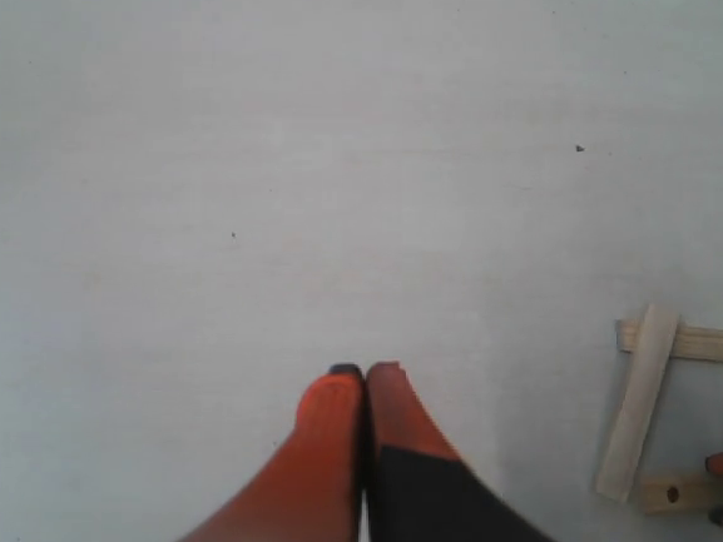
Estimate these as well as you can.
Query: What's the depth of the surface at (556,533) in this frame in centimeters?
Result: 32.4
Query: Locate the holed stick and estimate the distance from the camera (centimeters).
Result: (676,492), 34.3 centimeters
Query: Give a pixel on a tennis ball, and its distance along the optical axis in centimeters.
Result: not in the image
